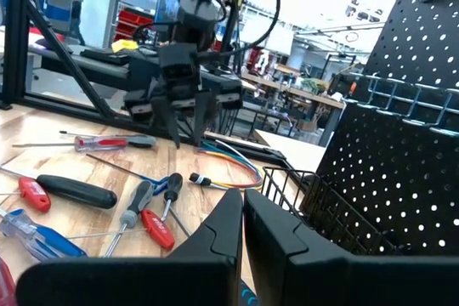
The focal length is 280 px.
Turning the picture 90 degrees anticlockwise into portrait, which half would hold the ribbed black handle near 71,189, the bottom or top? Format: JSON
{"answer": "bottom"}
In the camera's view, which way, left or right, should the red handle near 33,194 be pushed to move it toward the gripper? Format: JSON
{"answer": "right"}
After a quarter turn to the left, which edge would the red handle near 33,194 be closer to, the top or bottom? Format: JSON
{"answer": "bottom"}
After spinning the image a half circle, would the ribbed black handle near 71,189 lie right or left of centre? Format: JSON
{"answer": "right"}
